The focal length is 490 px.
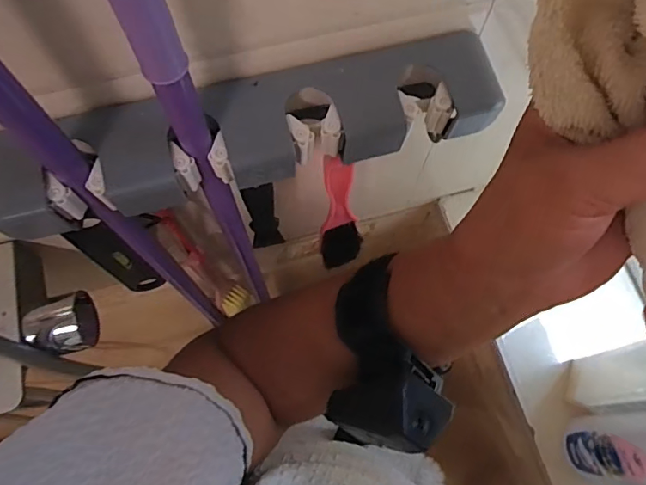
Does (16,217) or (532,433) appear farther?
(532,433)

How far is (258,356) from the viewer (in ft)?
0.988

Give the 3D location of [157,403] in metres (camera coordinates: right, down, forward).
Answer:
(-0.084, 0.082, 0.250)

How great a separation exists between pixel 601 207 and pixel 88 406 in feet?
0.818

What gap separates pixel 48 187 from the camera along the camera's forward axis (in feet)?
0.907

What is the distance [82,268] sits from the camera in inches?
20.18

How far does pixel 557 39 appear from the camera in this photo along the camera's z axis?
17.4 centimetres

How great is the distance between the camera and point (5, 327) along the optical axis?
15.29 inches

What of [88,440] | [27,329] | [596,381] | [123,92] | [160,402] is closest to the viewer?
[88,440]

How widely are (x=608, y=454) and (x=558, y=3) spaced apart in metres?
0.392

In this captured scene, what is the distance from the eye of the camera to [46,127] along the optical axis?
24.8cm

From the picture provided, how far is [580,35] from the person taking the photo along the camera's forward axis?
18.1 cm

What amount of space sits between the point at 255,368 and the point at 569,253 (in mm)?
189

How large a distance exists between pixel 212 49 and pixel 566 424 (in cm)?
47.7

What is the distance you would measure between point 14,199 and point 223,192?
128 millimetres

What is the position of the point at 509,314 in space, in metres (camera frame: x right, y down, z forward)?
(0.088, 0.034, 0.232)

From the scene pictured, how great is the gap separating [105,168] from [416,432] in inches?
8.62

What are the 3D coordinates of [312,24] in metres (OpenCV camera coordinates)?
(-0.006, -0.123, 0.279)

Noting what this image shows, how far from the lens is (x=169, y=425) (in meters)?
0.238

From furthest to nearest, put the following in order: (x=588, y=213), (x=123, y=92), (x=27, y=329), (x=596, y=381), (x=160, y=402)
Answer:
1. (x=596, y=381)
2. (x=27, y=329)
3. (x=123, y=92)
4. (x=160, y=402)
5. (x=588, y=213)

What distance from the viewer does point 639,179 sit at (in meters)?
0.173

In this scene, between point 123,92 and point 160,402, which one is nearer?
point 160,402
